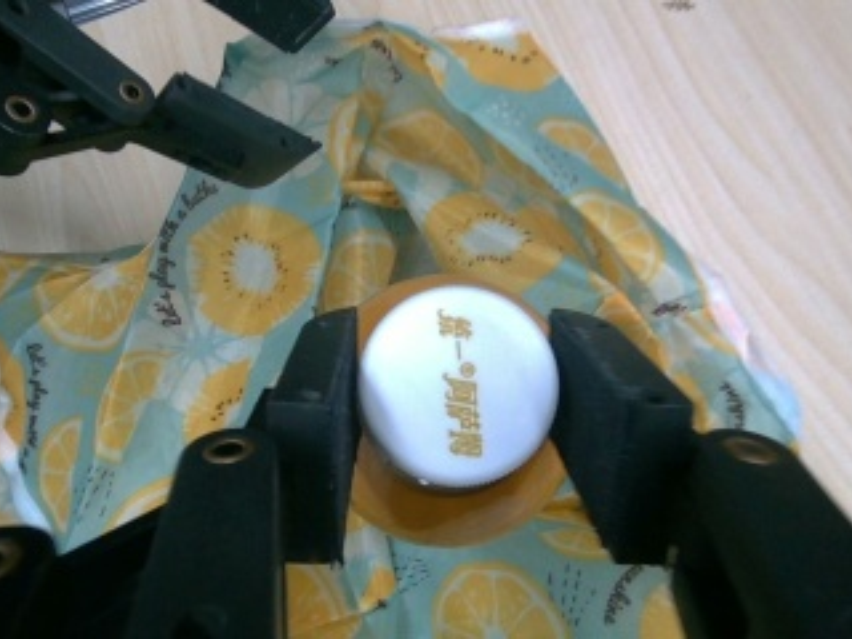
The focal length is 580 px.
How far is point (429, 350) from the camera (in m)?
0.091
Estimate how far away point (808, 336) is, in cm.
24.9
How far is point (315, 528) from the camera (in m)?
0.075
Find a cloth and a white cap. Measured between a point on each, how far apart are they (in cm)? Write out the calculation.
Cloth: pixel (461, 179), depth: about 20.4 cm
White cap: pixel (456, 368), depth: about 9.0 cm
Gap across the image: about 5.8 cm
Depth gap = 20.4 - 9.0 = 11.4 cm
Distance = sqrt(gap across the image^2 + depth gap^2) = sqrt(5.8^2 + 11.4^2) = 12.8 cm
